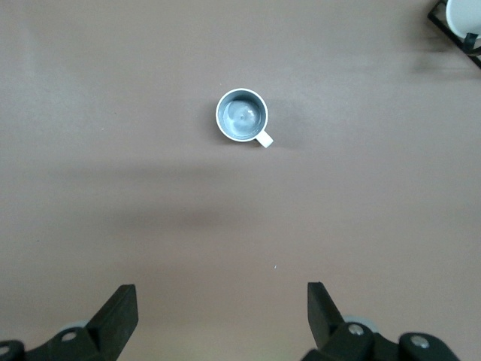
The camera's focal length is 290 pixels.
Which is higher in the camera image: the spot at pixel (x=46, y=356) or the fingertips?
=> In the camera image, the fingertips appear higher than the spot at pixel (x=46, y=356).
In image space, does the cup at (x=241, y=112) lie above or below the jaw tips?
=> The cup at (x=241, y=112) appears above the jaw tips in the image.
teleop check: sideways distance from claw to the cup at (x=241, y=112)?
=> 1.3 centimetres to the right to line up with the cup at (x=241, y=112).
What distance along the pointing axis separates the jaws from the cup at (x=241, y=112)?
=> 39.2 centimetres ahead.
